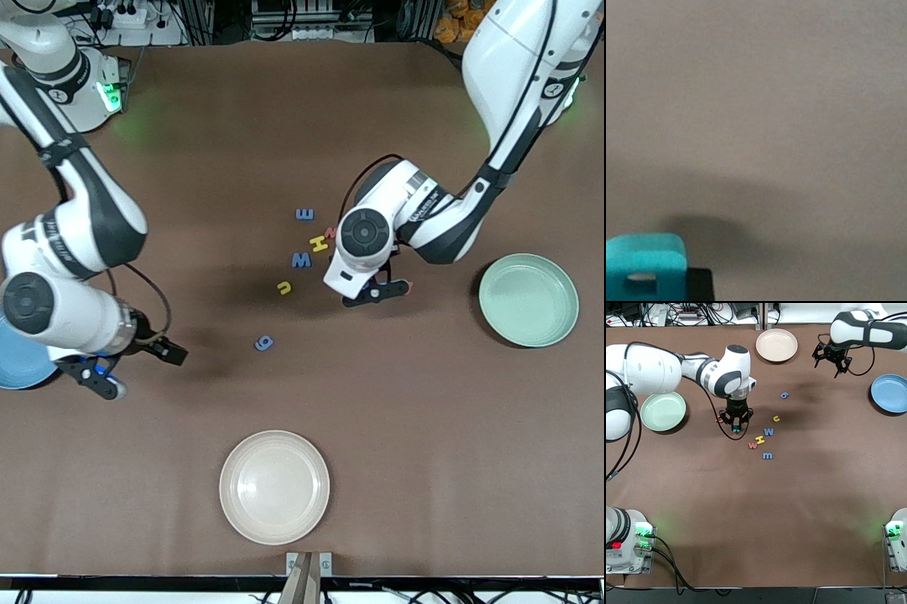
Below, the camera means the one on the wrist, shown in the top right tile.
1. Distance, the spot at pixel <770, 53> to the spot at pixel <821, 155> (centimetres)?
Around 3.2 cm
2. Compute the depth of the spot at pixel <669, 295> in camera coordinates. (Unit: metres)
Around 0.150 m
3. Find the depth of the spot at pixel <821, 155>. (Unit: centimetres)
Around 15.7 cm
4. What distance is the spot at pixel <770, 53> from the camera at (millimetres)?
Around 143 mm
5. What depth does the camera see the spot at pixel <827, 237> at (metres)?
Around 0.170 m
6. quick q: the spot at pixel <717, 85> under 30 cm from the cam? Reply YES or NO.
YES
